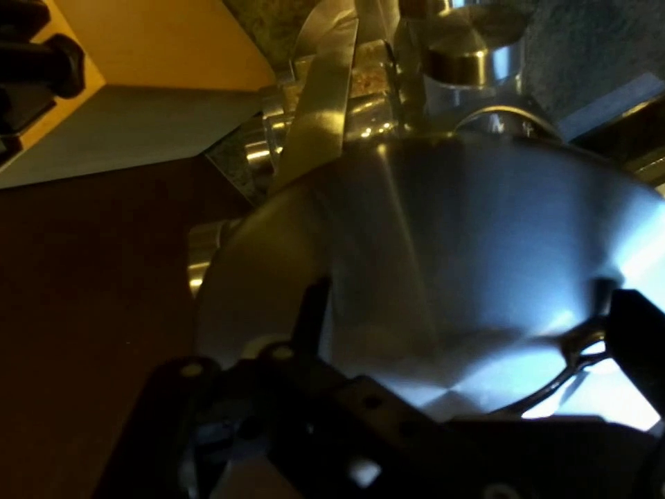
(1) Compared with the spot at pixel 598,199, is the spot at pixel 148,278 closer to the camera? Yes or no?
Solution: No
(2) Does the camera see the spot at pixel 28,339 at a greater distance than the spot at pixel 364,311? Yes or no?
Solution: Yes
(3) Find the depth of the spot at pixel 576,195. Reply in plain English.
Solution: I'd say 13.9 cm.
